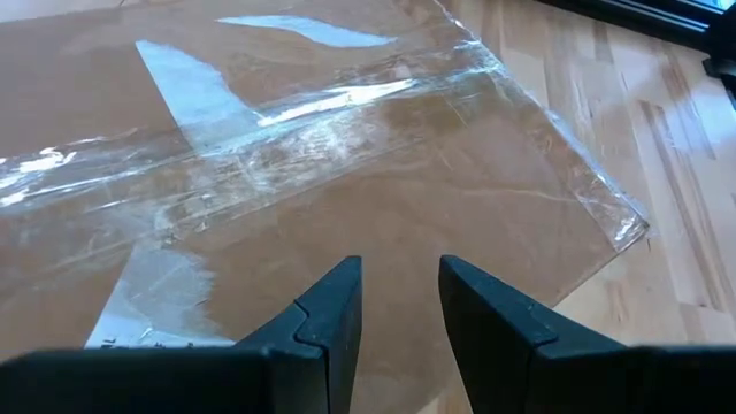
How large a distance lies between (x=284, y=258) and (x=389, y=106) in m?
0.155

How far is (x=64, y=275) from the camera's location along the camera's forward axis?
7.76 inches

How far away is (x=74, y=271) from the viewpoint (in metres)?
0.199

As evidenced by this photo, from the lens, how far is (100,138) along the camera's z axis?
0.786 feet

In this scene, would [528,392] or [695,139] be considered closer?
[528,392]

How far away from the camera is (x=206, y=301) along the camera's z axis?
20.8cm

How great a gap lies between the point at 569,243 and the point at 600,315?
0.179ft

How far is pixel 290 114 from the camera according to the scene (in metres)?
0.282

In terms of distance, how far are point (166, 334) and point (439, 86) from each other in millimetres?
278

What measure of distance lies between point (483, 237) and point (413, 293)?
0.228 ft

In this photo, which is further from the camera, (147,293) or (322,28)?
(322,28)

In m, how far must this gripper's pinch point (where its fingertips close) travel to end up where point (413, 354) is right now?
0.126

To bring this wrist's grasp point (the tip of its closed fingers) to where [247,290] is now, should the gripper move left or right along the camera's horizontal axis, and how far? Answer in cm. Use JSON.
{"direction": "left", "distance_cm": 8.1}

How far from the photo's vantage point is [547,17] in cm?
41.7

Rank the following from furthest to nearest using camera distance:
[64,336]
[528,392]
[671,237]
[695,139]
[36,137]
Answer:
[695,139], [671,237], [36,137], [64,336], [528,392]

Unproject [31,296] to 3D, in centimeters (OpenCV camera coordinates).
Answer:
(-17.4, 4.4, 18.9)

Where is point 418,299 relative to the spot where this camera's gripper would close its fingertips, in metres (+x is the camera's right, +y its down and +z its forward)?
(0.019, 0.037, 0.123)

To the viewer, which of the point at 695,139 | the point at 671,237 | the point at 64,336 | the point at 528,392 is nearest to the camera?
the point at 528,392

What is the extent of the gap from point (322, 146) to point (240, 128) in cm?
5.9

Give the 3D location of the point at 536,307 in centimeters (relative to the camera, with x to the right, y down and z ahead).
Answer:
(3.2, 1.9, 7.3)

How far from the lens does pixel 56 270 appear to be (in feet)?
0.648

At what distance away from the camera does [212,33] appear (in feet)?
1.009

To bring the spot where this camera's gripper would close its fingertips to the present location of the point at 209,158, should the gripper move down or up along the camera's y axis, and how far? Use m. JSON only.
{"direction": "up", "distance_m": 0.054}

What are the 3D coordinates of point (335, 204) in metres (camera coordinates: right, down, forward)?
(-0.024, -0.004, 0.254)

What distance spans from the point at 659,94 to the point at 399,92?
29.2 centimetres

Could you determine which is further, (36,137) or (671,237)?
(671,237)

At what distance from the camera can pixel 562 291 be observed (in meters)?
0.254
